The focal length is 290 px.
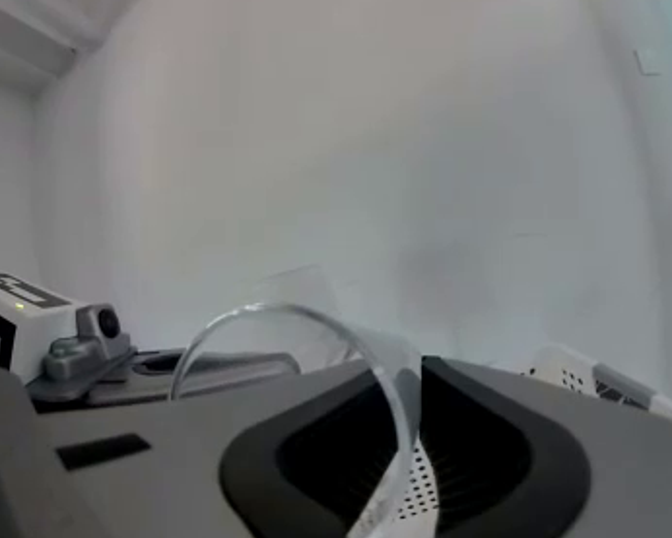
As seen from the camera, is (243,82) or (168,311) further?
(168,311)

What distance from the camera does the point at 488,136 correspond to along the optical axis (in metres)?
0.597

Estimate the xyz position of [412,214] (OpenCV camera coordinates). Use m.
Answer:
(0.179, -0.127, 0.670)

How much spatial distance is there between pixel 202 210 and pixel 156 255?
0.216m

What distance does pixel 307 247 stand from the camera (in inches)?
29.16

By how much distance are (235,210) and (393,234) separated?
41.4 cm

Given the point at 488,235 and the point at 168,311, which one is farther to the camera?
the point at 168,311

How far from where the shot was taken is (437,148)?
632 mm

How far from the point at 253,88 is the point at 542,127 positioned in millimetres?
784

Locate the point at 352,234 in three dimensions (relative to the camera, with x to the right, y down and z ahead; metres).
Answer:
(0.038, -0.083, 0.709)

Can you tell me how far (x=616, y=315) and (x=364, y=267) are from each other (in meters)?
0.718

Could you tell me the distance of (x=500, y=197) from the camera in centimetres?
61.4

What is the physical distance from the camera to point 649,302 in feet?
1.794

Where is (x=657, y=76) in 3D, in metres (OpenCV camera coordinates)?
(0.942, -0.561, 0.413)

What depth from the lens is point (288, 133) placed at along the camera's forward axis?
713 mm

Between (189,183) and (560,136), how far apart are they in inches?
39.98

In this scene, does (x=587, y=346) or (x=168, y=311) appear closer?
(x=587, y=346)

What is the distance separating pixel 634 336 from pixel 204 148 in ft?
4.402

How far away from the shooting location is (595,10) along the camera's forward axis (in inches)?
17.00

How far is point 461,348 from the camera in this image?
690 millimetres

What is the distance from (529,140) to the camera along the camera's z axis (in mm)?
572
